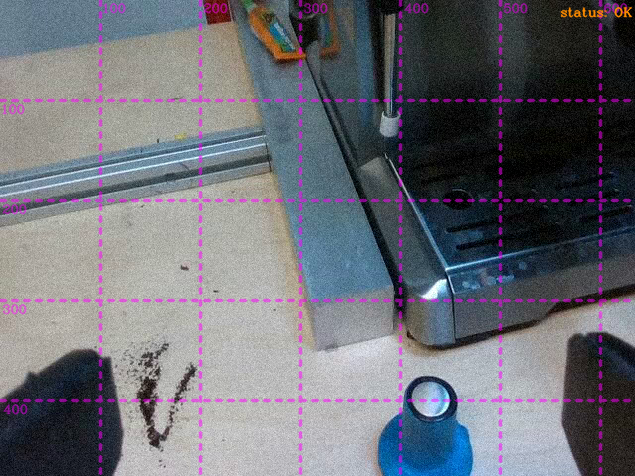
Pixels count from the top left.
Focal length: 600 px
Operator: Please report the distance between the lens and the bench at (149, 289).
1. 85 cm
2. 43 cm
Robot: 2
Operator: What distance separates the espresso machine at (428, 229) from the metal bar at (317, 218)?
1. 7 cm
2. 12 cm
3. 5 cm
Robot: 1
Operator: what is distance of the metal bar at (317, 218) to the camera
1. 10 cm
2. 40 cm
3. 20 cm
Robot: 2
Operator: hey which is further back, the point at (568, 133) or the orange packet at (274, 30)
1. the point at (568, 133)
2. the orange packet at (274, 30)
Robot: 2
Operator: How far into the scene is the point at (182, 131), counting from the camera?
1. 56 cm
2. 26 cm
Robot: 1
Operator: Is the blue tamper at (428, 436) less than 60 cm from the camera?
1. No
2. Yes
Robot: 2
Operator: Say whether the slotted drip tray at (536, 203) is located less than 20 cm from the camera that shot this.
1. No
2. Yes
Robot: 1
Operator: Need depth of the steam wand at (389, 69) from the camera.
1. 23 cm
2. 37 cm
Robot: 2
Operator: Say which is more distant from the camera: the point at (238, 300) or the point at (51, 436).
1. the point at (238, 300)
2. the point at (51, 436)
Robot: 1
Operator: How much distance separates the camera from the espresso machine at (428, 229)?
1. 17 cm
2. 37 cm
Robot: 2
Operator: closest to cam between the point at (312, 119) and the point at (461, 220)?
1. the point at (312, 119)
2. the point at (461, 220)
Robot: 2
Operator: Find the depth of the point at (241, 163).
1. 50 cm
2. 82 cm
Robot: 1
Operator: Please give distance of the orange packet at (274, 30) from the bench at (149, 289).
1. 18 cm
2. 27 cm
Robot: 2
